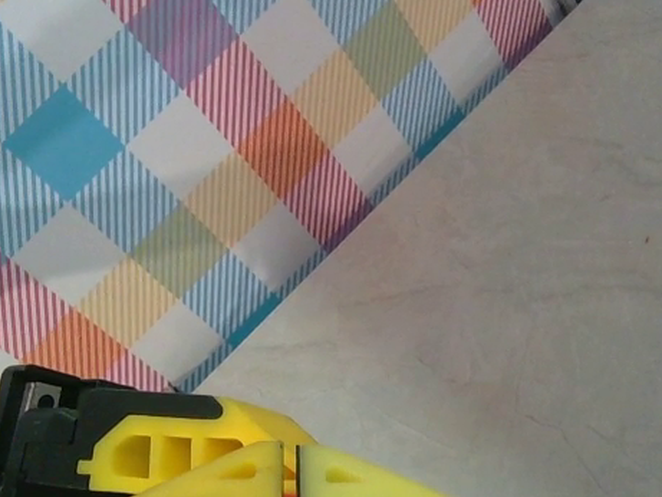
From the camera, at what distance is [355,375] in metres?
0.52

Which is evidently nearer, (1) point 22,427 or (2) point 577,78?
(1) point 22,427

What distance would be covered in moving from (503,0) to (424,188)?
29.2 centimetres

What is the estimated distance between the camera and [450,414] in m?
0.43

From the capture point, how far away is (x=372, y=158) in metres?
0.74

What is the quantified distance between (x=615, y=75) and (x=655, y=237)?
238 millimetres

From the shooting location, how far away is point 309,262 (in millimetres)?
738

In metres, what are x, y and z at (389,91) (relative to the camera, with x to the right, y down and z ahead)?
(0.072, -0.197, 0.719)

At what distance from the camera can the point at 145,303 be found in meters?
0.66

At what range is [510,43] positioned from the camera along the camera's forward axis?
77.9cm

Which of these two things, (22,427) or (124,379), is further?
(124,379)

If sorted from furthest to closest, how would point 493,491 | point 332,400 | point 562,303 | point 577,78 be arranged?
point 577,78
point 332,400
point 562,303
point 493,491

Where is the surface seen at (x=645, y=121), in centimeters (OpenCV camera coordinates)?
(27.9, -11.3, 52.7)

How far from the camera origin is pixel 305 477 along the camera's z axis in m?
0.08

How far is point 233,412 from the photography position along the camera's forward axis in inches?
5.54

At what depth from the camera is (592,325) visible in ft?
1.36

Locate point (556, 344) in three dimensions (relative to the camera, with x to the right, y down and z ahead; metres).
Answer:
(0.163, 0.070, 0.423)

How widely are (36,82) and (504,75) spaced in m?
0.59

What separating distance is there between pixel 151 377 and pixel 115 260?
161mm

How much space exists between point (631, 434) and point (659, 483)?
3.2 centimetres

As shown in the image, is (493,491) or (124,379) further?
(124,379)

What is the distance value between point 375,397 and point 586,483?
0.604 ft

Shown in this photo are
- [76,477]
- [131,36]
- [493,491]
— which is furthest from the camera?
[131,36]
